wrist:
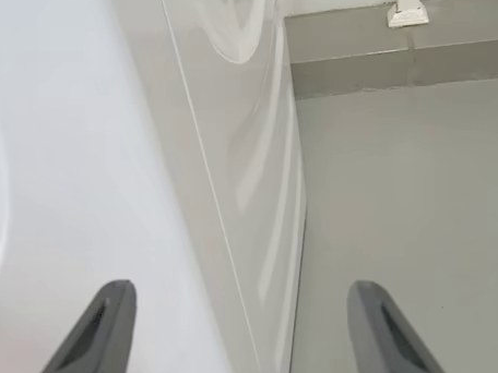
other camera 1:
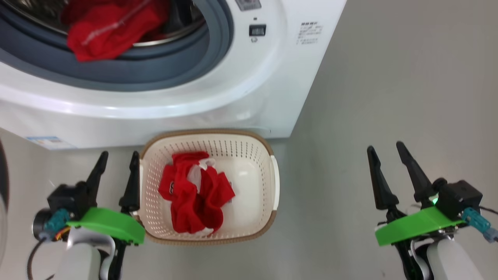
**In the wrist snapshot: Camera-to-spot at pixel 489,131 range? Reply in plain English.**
Roughly 82.8 cm from the viewpoint.

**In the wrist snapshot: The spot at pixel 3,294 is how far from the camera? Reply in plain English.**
That's 31.6 cm.

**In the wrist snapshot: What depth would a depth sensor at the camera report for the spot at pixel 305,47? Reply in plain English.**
I'd estimate 102.8 cm.

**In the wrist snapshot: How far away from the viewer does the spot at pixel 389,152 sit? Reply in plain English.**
Depth: 83.5 cm.

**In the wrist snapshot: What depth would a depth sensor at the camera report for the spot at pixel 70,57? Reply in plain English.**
Looks like 21.5 cm.

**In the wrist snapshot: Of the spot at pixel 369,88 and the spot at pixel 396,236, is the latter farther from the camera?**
no

